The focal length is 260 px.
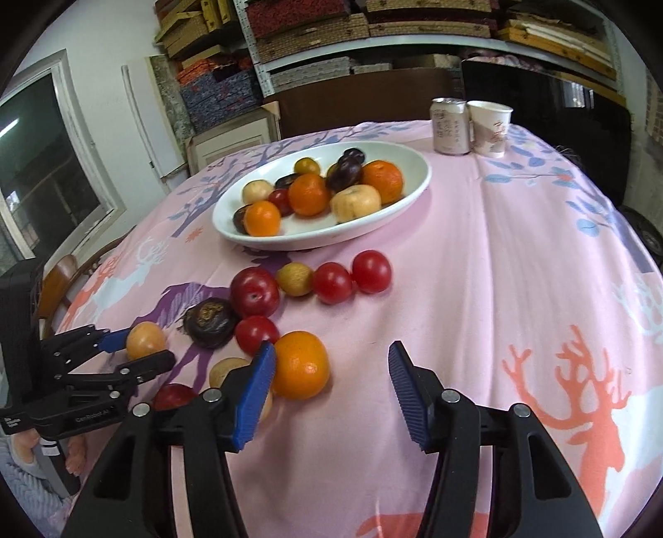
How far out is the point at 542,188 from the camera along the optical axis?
0.214 metres

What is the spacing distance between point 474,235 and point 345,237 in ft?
0.376

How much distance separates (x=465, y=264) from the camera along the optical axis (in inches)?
7.03

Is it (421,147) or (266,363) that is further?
(421,147)

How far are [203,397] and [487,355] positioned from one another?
143 mm

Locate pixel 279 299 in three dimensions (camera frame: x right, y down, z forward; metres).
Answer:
(-0.039, 0.012, 0.181)

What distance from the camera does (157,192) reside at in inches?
45.78

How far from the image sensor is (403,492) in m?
0.088

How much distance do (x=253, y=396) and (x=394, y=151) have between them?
332 mm

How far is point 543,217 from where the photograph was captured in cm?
18.3

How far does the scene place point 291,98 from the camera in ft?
3.231

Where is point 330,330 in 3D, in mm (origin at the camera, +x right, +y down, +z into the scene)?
(-2, 32, 169)

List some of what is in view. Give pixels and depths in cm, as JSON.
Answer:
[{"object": "orange", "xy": [301, 364], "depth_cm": 12.1}]

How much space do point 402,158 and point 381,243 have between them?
15.4cm

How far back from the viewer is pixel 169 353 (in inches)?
6.65

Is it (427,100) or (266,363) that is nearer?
(266,363)

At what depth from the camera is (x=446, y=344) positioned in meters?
0.139

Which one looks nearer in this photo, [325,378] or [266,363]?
[266,363]
